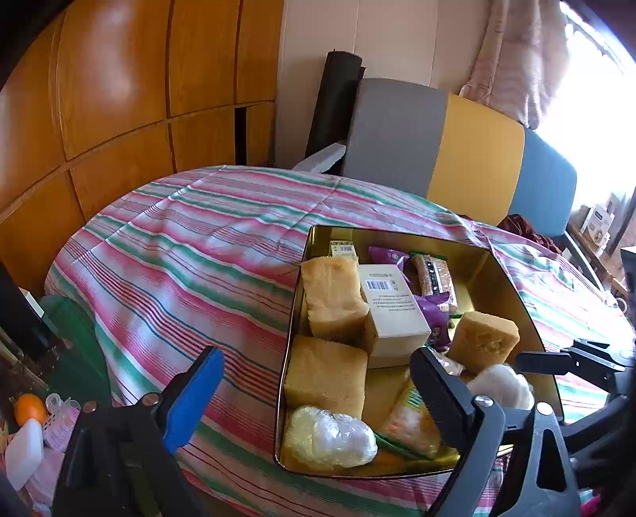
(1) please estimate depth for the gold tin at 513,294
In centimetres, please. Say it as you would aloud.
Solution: Twenty-four centimetres
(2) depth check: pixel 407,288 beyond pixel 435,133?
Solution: No
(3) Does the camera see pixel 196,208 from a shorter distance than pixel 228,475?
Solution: No
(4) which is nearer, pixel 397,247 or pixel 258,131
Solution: Pixel 397,247
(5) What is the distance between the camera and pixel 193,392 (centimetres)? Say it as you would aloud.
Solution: Eight centimetres
